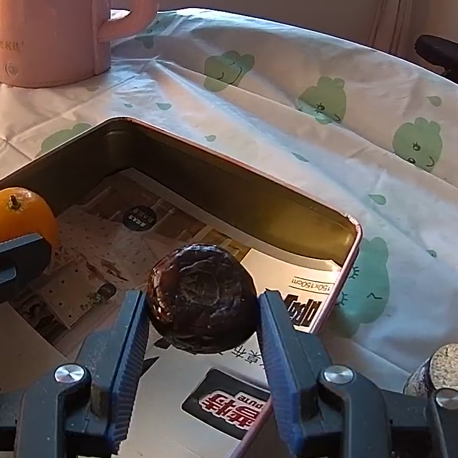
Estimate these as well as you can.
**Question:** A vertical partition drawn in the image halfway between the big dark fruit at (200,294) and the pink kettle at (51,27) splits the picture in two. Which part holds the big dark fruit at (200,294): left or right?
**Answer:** right

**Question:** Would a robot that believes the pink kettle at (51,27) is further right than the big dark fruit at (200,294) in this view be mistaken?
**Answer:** yes

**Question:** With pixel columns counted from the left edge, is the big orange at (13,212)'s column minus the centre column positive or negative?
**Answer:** negative

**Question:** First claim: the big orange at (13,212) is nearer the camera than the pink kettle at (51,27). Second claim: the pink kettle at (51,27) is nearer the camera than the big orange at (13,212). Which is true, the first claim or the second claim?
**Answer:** the first claim

